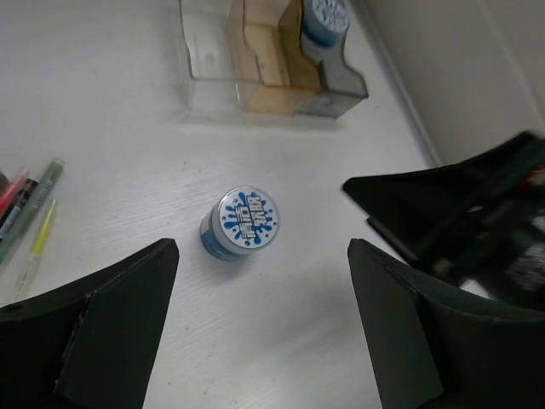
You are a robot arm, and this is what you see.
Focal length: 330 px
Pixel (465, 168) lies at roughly 20.6cm from the camera.
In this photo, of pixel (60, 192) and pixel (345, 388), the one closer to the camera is pixel (60, 192).
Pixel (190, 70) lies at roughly 37.3cm from the camera.
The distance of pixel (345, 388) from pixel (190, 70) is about 40.4cm.
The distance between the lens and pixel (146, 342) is 11.4cm.
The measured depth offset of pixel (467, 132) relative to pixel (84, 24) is 17.2cm.
